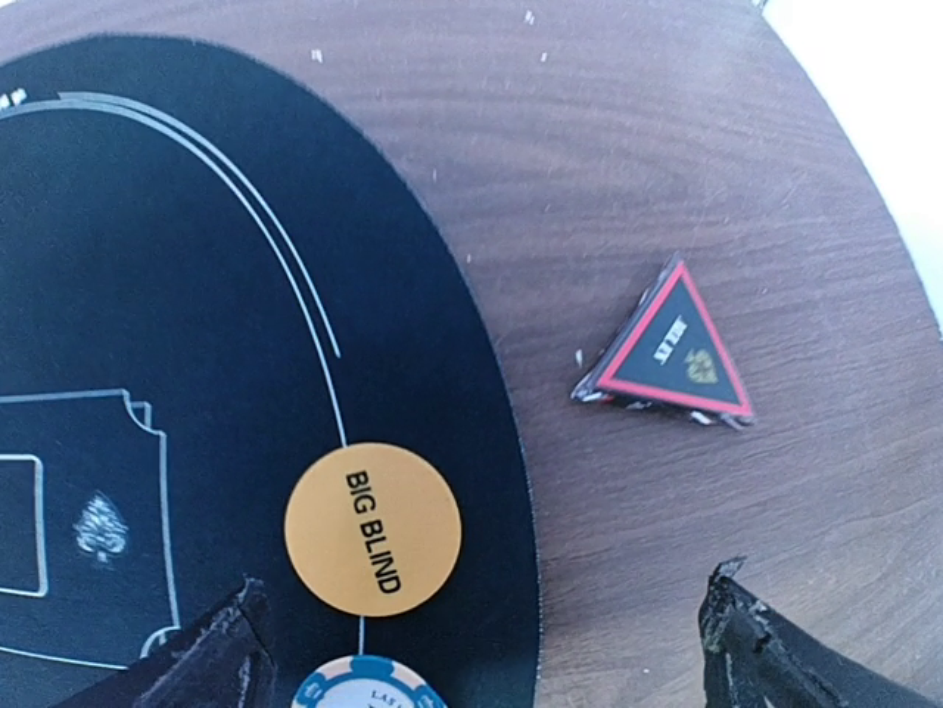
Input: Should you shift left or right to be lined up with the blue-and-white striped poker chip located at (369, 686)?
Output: Left.
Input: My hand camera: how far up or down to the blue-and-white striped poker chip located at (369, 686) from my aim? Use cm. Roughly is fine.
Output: Down by 3 cm.
